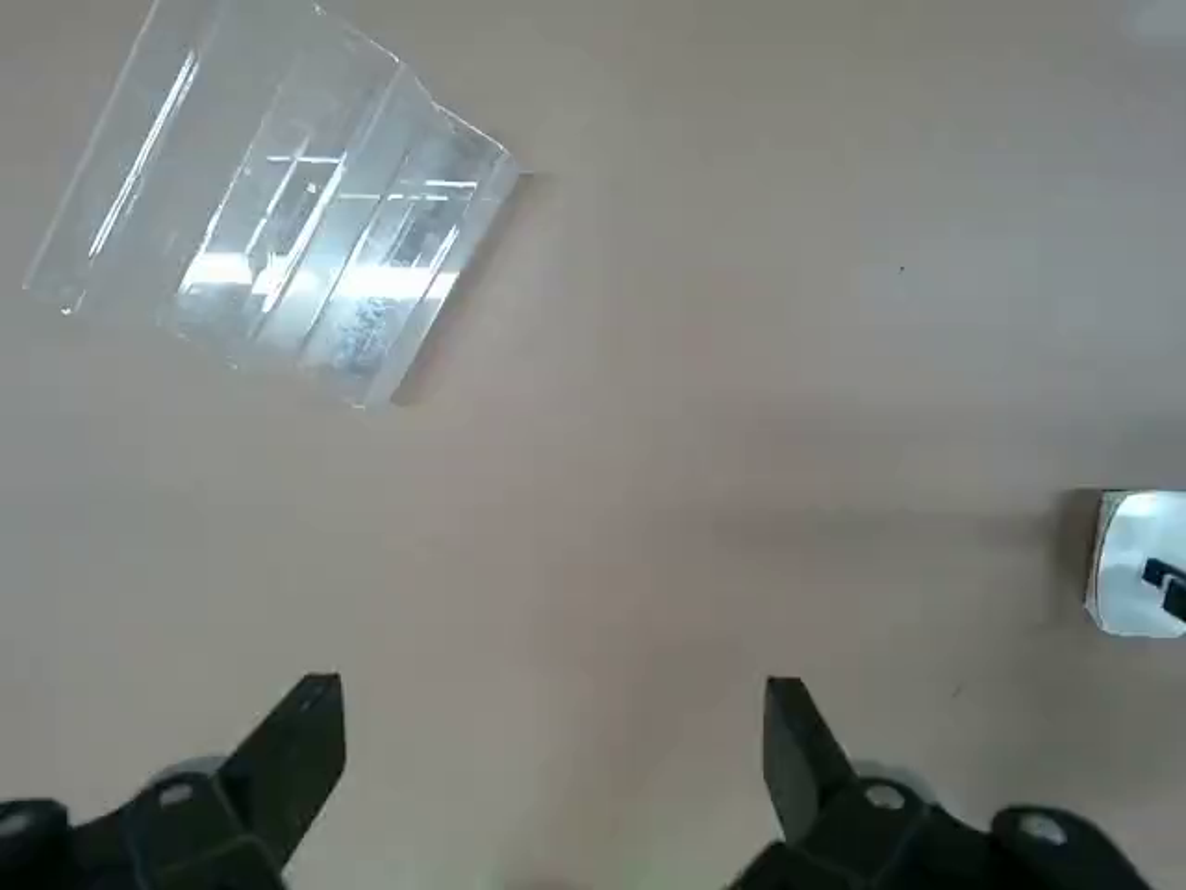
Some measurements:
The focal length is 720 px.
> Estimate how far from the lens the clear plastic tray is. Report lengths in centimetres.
59.1 cm
